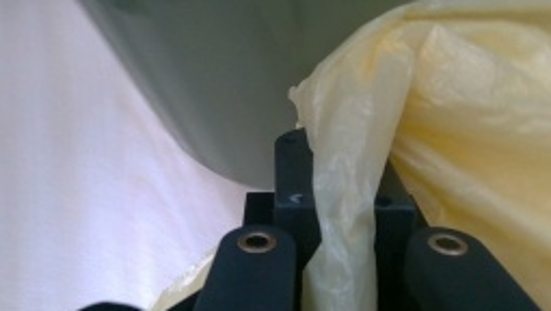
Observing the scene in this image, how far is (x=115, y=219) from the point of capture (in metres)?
0.175

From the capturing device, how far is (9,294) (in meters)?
0.162

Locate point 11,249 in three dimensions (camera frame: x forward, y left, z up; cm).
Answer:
(17.3, 9.6, -3.4)

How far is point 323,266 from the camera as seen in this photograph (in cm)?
7.8

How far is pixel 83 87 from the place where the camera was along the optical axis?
8.56 inches

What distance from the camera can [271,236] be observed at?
73 millimetres

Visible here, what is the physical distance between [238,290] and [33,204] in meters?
0.151

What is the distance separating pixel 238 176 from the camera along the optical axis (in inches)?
6.83

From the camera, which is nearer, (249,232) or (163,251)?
(249,232)

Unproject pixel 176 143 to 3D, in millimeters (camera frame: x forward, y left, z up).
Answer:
(192, 40, 5)

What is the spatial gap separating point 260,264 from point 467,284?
0.028 m

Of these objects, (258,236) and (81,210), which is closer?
(258,236)

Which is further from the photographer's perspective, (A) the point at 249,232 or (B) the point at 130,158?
(B) the point at 130,158

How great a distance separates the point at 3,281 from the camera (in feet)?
0.543

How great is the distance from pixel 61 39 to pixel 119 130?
0.255 ft

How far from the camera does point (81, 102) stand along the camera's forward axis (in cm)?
21.2

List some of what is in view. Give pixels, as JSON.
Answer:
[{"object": "bin wall", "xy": [305, 3]}, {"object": "bag", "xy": [338, 230]}]
